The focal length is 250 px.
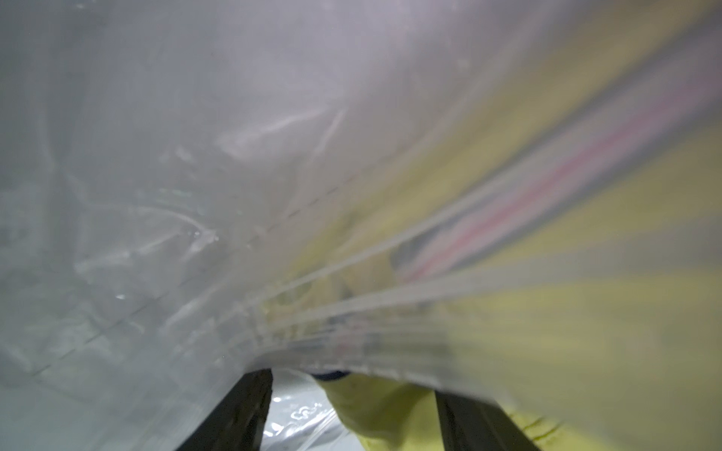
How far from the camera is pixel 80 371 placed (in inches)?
3.41

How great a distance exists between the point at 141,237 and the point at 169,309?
0.087 ft

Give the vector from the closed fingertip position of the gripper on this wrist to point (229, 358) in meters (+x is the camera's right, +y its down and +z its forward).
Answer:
(-0.052, 0.001, 0.007)

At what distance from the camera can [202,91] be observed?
8.4cm

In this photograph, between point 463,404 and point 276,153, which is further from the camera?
point 276,153

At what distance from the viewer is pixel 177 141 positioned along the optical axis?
0.276 ft

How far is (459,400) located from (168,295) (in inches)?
4.09

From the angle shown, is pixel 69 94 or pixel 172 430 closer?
pixel 69 94

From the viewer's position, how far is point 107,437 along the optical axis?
0.091 meters

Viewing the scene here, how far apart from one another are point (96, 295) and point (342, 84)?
10.9cm

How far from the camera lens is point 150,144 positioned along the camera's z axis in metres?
0.082

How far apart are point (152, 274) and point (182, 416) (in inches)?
2.14

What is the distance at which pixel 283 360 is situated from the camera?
0.351 feet

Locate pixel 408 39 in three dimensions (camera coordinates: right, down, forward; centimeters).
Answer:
(2.0, -6.6, 9.8)

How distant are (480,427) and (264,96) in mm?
113

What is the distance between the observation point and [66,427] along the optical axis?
8.8 cm

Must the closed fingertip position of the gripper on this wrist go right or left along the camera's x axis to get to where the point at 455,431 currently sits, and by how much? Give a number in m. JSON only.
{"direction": "right", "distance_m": 0.030}

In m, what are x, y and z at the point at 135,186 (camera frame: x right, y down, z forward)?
(-0.073, -0.011, 0.083)

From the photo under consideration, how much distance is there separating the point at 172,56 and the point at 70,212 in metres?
0.056

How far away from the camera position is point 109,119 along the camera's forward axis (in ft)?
0.258

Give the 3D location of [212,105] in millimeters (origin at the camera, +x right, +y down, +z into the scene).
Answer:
(-49, -37, 85)

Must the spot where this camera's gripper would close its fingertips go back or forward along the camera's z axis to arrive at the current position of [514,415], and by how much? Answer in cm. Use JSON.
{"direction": "forward", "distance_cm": 3.7}

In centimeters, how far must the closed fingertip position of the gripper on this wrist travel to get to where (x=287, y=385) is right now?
3.9

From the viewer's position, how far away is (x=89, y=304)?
0.085 m
